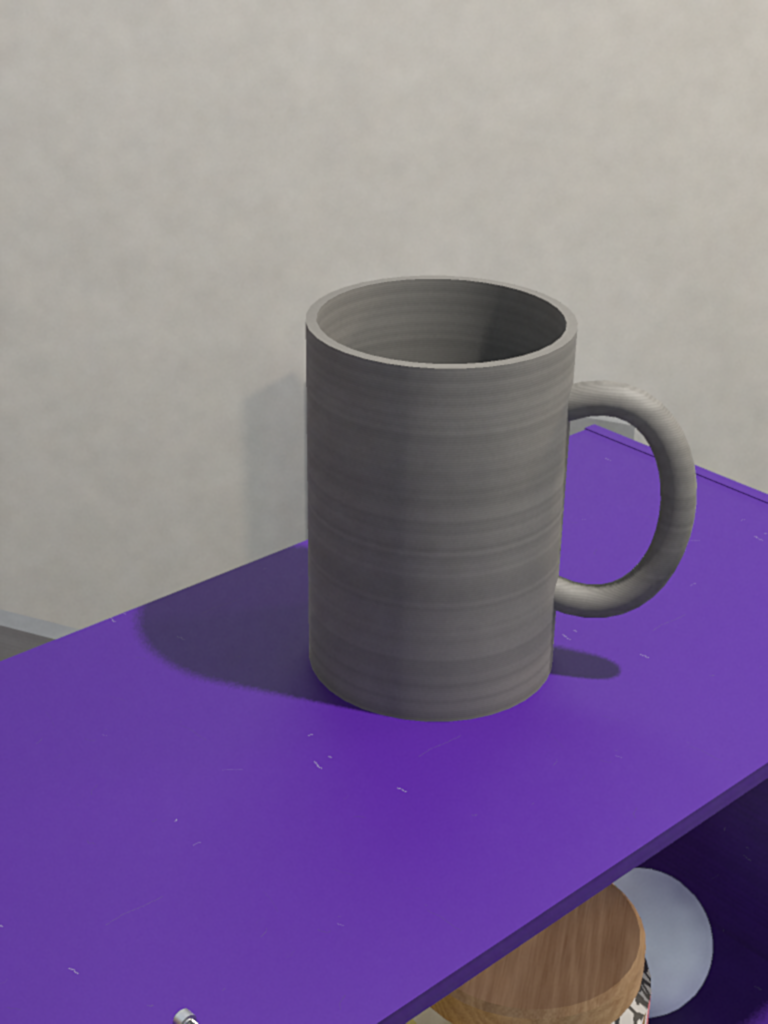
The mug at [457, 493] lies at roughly 0.40 m from the camera.
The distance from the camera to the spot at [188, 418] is 2.59 m.
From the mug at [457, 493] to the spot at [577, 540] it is 0.14 m.
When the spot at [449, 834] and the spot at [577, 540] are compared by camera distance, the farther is the spot at [577, 540].
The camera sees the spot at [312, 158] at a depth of 2.42 m.
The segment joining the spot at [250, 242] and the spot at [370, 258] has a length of 0.20 m.
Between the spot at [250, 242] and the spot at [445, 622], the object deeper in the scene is the spot at [250, 242].
